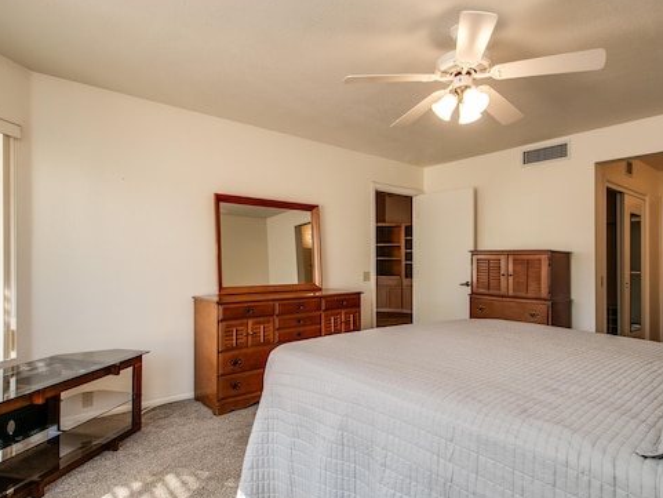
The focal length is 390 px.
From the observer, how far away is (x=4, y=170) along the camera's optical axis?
2529mm

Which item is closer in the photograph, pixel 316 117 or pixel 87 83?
pixel 87 83

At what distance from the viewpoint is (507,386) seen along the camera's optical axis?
1.26 m

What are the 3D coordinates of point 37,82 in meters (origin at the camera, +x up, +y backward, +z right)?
(1.11, -2.67, -1.95)

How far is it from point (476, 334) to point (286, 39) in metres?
1.96

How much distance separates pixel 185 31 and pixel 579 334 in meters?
2.74

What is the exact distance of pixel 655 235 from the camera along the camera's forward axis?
5.03 m

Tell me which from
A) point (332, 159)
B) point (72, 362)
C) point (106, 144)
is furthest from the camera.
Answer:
point (332, 159)

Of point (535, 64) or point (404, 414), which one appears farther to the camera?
point (535, 64)

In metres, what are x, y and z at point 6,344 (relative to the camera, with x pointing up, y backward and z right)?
(-0.59, -2.47, -2.02)

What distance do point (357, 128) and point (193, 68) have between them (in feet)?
5.16

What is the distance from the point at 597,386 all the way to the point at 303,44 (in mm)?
2151

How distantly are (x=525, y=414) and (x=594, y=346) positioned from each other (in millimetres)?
1092

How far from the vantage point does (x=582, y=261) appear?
3.64 metres

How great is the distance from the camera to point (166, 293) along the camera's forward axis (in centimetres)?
313

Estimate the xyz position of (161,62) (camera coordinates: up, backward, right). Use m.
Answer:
(1.16, -2.47, -1.05)

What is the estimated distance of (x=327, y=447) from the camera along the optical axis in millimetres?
1396

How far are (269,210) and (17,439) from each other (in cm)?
236

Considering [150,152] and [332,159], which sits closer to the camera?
[150,152]

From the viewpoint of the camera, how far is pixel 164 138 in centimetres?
315

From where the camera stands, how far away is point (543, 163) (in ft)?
12.9

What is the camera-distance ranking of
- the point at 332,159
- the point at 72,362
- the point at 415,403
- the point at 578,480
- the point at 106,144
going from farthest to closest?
the point at 332,159 > the point at 106,144 > the point at 72,362 > the point at 415,403 > the point at 578,480

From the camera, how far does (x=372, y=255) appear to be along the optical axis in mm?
4535
